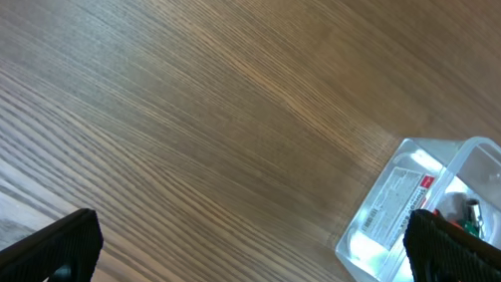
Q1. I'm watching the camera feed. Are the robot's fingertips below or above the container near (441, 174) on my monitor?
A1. Below

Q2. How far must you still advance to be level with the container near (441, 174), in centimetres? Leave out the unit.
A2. 15.9

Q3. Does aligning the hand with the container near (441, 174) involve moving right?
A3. Yes

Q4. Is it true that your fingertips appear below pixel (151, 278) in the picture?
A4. No

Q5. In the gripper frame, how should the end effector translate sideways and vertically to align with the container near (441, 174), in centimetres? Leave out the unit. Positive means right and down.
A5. (16.4, 10.3)

